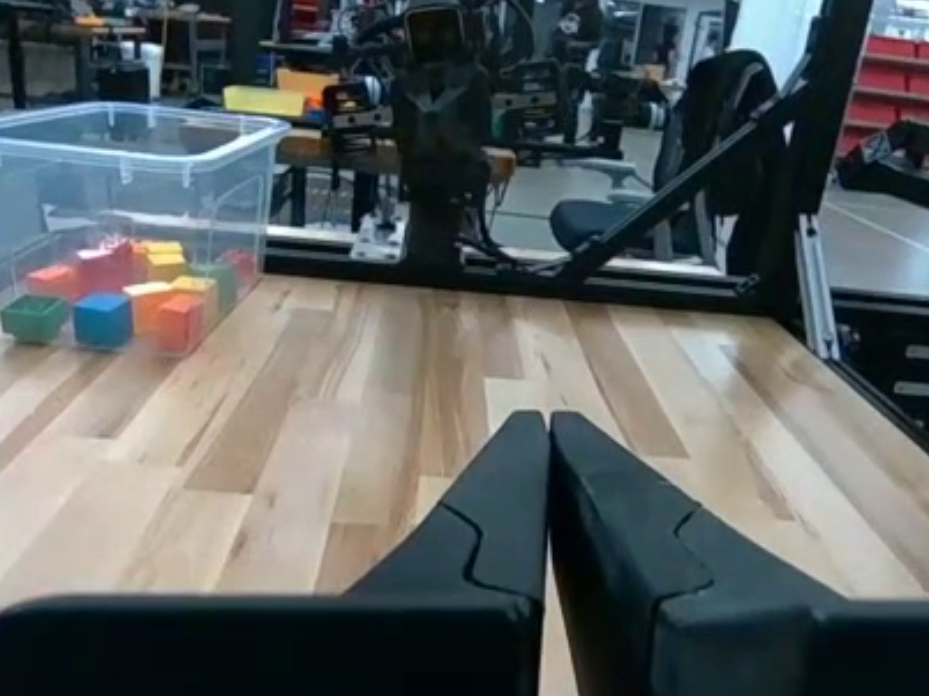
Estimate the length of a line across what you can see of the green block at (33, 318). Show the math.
Physical size ≈ 4.3 cm
Endpoints: (0, 315), (62, 322)
Size in pixels = √((62 − 0)² + (322 − 315)²) = 62 px
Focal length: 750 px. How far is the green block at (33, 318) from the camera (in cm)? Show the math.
Depth = focal length × physical size ÷ size in pixels = 750 × 4.3 ÷ 62 = 52.0 cm
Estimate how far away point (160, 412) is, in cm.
47.1
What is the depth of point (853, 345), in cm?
79.0
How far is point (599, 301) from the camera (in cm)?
77.3
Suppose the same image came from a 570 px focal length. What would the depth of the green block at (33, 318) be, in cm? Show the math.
Depth = focal length × physical size ÷ size in pixels = 570 × 4.3 ÷ 62 = 39.5 cm
